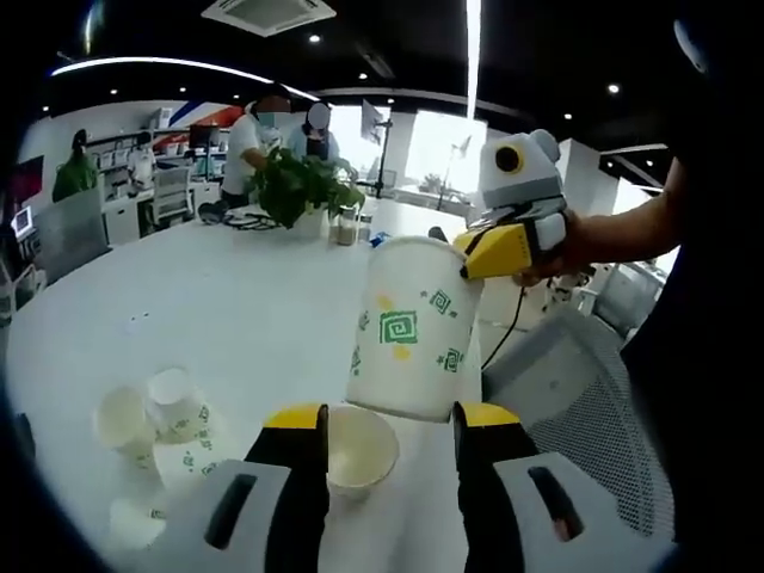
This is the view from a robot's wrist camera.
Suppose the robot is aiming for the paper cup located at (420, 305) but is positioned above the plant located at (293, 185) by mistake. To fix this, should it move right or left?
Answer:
right
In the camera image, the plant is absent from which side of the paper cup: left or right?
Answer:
right
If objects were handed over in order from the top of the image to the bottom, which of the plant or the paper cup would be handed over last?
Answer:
the paper cup
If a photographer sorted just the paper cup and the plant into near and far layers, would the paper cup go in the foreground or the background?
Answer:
the foreground
